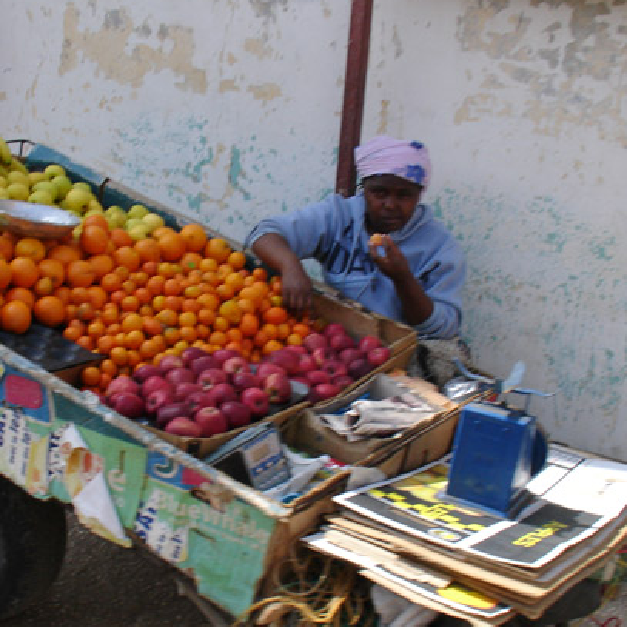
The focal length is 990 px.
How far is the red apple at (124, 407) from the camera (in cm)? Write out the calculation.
Edge pixels: (109, 404), (144, 404)
Physical span ~ 9.5 cm
Span in the image = 144 - 109 = 35 px
Depth = focal length * physical span / span in the image = 990 * 9.5 / 35 = 268.7 cm
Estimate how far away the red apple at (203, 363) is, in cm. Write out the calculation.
Edge pixels: (186, 366), (213, 355)
Physical span ~ 8.8 cm
Span in the image = sqrt((213 - 186)**2 + (366 - 355)**2) = 29 px
Depth = focal length * physical span / span in the image = 990 * 8.8 / 29 = 300.4 cm
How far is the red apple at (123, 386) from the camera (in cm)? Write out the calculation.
Edge pixels: (104, 391), (138, 386)
Physical span ~ 9.7 cm
Span in the image = sqrt((138 - 104)**2 + (391 - 386)**2) = 34 px
Depth = focal length * physical span / span in the image = 990 * 9.7 / 34 = 282.4 cm
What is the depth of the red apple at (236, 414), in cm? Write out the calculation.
Edge pixels: (230, 400), (242, 426)
Physical span ~ 7.7 cm
Span in the image = sqrt((242 - 230)**2 + (426 - 400)**2) = 29 px
Depth = focal length * physical span / span in the image = 990 * 7.7 / 29 = 262.9 cm
